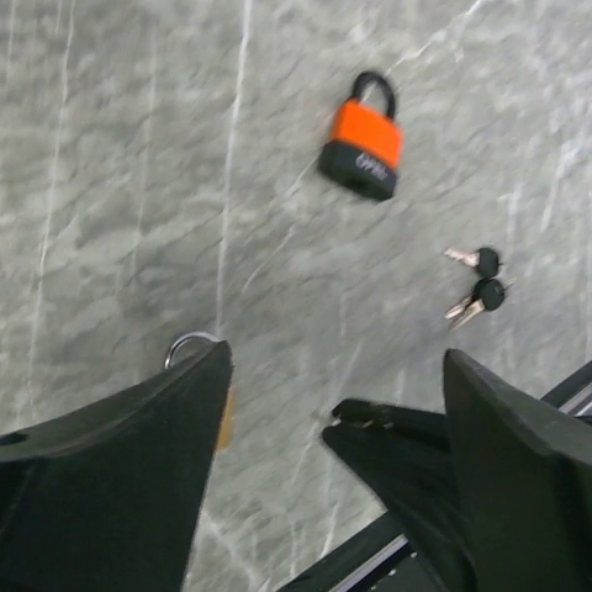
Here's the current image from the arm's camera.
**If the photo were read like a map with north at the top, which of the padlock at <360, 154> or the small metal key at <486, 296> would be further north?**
the padlock

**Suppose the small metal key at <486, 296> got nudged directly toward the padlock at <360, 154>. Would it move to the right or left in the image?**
left

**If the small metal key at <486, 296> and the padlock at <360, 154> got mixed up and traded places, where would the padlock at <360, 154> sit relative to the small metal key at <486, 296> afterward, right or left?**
right

